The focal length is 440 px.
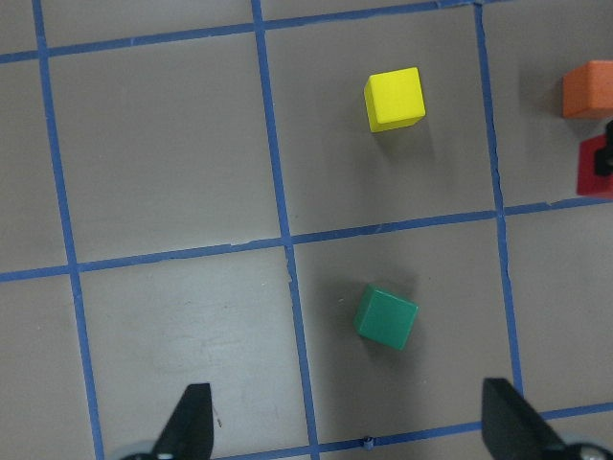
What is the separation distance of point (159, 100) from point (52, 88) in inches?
4.64

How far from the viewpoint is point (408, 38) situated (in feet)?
1.611

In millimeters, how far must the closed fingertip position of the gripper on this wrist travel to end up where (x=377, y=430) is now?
388

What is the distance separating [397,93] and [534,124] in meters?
0.175

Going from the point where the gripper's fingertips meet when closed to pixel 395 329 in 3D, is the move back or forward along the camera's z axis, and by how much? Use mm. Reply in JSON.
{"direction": "forward", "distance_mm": 289}

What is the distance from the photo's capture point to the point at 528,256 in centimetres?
50.1

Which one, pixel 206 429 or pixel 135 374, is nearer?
pixel 206 429

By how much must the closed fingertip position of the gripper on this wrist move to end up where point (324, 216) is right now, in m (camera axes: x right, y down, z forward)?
(0.004, -0.075, 0.335)

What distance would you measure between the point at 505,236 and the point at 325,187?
210 millimetres

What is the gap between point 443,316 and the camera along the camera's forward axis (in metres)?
0.501

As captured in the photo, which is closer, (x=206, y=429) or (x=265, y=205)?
(x=206, y=429)

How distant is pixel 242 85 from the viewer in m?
0.489

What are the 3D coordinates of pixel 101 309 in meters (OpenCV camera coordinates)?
(-0.231, 0.086, 0.494)

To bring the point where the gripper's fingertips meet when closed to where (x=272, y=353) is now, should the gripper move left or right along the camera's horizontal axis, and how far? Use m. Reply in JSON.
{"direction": "left", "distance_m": 0.053}

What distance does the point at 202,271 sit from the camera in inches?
19.47

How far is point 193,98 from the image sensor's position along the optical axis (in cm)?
48.8

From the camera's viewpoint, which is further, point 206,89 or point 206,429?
point 206,89

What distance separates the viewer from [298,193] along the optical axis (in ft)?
1.620

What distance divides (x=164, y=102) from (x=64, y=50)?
0.122 m

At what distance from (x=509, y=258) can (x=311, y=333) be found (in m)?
0.238

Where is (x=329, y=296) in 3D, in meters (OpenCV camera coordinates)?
(0.023, 0.073, 0.498)

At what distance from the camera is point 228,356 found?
1.634 feet

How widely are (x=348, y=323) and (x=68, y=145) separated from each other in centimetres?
36.7

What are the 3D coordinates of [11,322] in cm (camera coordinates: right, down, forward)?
(-33.1, 10.1, 49.1)

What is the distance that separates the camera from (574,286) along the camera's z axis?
504mm
